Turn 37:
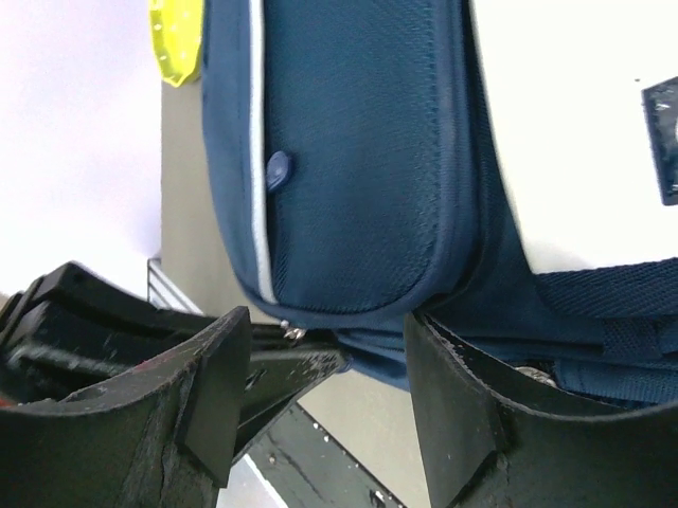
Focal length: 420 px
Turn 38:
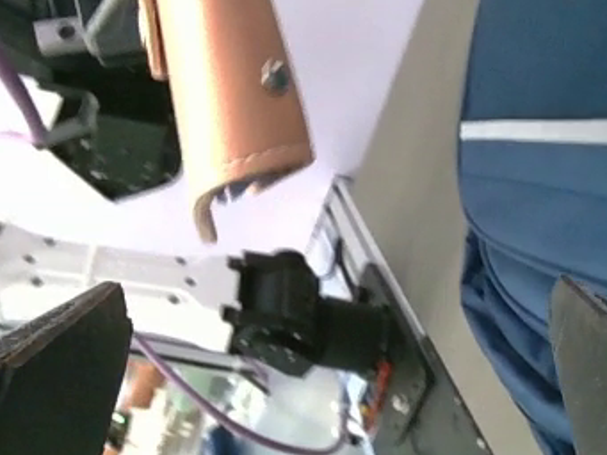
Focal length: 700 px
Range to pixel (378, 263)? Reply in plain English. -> Approximately 695 mm.
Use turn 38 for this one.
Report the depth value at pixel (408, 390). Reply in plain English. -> The camera is 561 mm from pixel (408, 390).
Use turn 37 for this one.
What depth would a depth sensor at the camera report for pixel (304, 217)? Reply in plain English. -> Somewhere near 172 mm.
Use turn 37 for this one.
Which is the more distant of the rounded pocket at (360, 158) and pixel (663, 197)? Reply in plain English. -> Looks like the rounded pocket at (360, 158).
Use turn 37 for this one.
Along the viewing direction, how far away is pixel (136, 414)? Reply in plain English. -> Approximately 61 mm.
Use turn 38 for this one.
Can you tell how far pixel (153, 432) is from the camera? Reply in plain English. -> Approximately 1497 mm.
